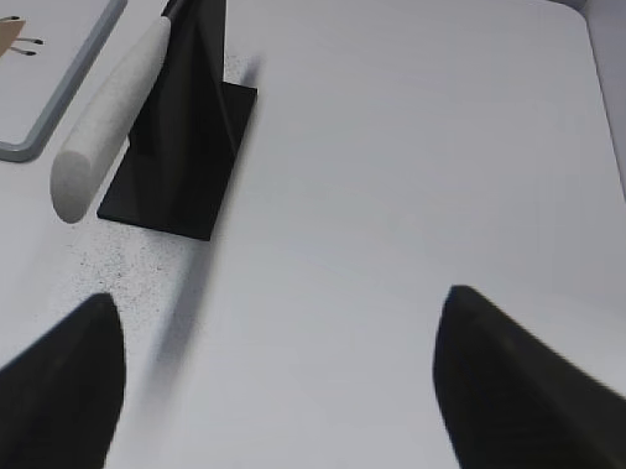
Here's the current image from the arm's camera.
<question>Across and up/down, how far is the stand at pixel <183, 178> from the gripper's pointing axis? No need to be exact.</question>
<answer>left 7 cm; down 8 cm</answer>
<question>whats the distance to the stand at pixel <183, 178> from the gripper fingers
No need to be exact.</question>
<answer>about 32 cm</answer>
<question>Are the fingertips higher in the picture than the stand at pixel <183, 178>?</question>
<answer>no</answer>
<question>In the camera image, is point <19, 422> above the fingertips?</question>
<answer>no</answer>
